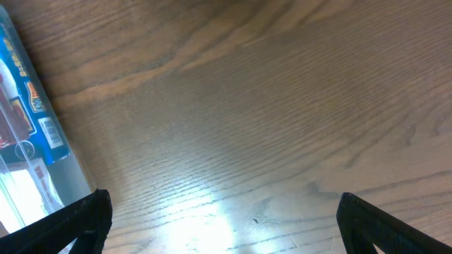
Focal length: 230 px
Prompt: gap between jaw tips and the blue packet? Tell me briefly.
Response: 0.239 meters away.

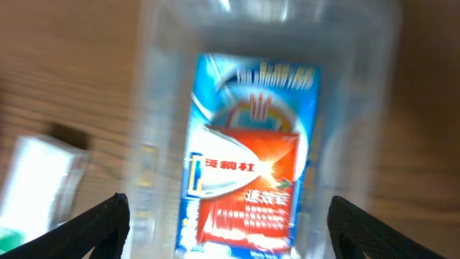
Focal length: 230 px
Prompt: gap between jaw tips and the container @ (x=334, y=34)? Tell me briefly.
Response: 0.202 meters away.

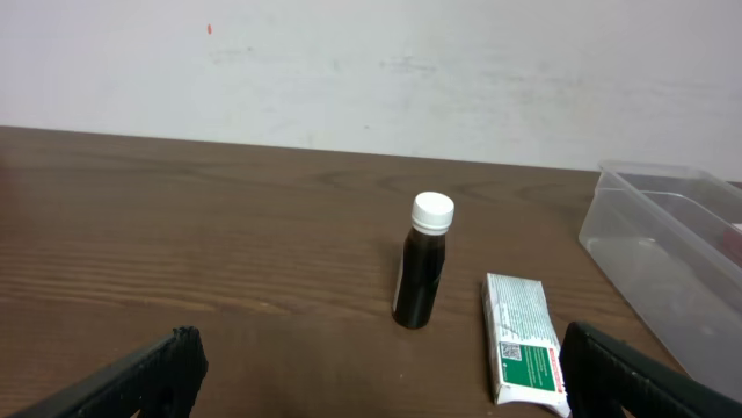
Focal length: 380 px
Prompt: gap between jaw tips and the container @ (x=661, y=233)? Tell me briefly.
Response: 0.345 meters away.

